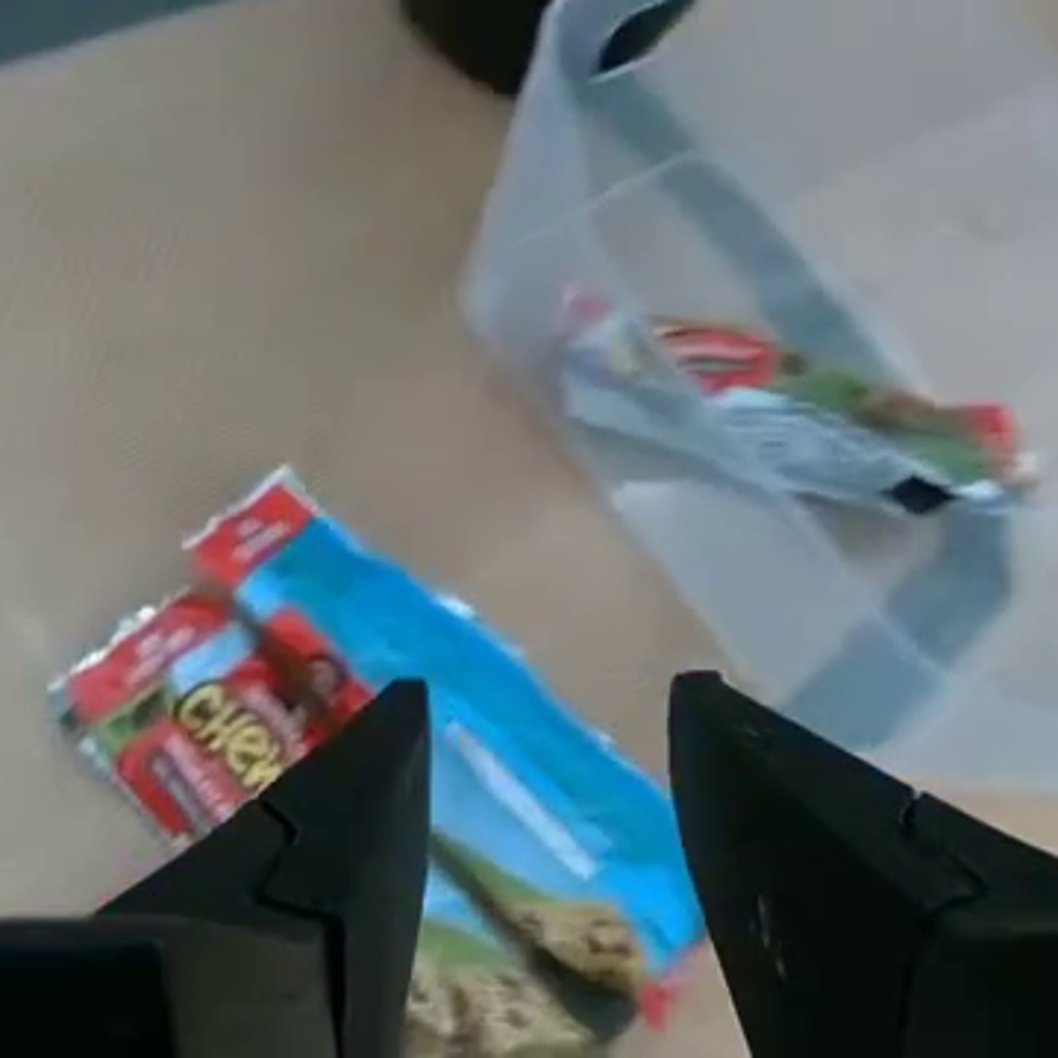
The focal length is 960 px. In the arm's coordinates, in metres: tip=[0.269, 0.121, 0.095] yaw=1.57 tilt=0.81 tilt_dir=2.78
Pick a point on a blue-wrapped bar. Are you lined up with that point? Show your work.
Blue-wrapped bar: pixel (506, 794)
Where the gripper would land if lowered vertically: (333, 810)
Error right in the image ≈ 0.030 m
Error up in the image ≈ 0.002 m
Image right, in the arm's axes = (cos(yaw), sin(yaw)) = (cos(1.57), sin(1.57)) = (0.001, 1.000)
Image up, in the arm's axes = (-sin(yaw), cos(yaw)) = (-1.000, 0.001)
Move = error right × image right + error up × image up = 0.030 × (0.001, 1.000) + 0.002 × (-1.000, 0.001) = (-0.002, 0.030) m
Goal = tip + move = (0.269, 0.121) + (-0.002, 0.030) = (0.267, 0.151) m
Length of the move = √((-0.002)² + 0.030²) = 0.030 m
Lined up (within 0.02 m)? 0.030 ≥ 0.02, so no
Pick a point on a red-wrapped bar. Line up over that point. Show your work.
Red-wrapped bar: pixel (198, 721)
Where the gripper would land if lowered vertically: (333, 810)
Error right in the image ≈ -0.031 m
Error up in the image ≈ 0.014 m
Image right, in the arm's axes = (cos(yaw), sin(yaw)) = (cos(1.57), sin(1.57)) = (0.001, 1.000)
Image up, in the arm's axes = (-sin(yaw), cos(yaw)) = (-1.000, 0.001)
Move = error right × image right + error up × image up = -0.031 × (0.001, 1.000) + 0.014 × (-1.000, 0.001) = (-0.014, -0.031) m
Goal = tip + move = (0.269, 0.121) + (-0.014, -0.031) = (0.255, 0.090) m
Length of the move = √((-0.014)² + (-0.031)²) = 0.034 m
Lined up before moving (within 0.02 m)? 0.034 ≥ 0.02, so no
